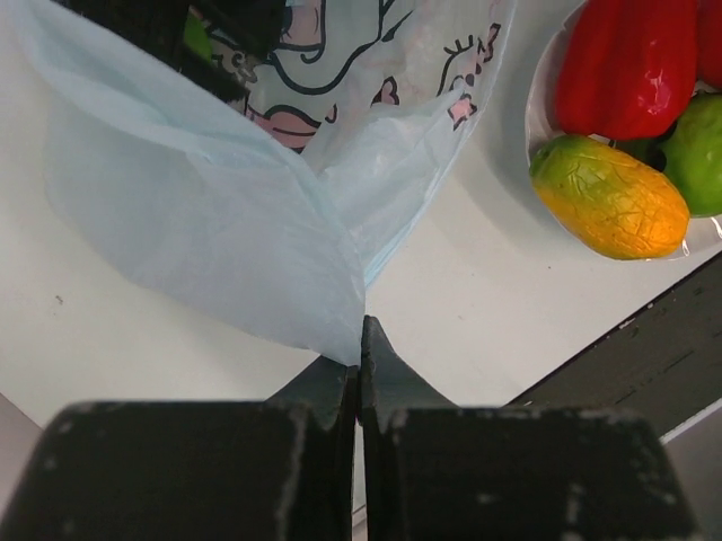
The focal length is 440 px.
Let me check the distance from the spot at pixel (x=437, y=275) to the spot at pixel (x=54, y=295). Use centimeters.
Just about 31.9cm.
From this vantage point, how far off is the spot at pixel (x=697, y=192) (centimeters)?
I'd say 28.5cm.
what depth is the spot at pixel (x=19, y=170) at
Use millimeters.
Maybe 338mm.
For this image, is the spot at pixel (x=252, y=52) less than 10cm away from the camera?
no
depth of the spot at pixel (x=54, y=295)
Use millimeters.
360mm from the camera.
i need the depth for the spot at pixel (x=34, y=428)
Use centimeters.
38.7cm.
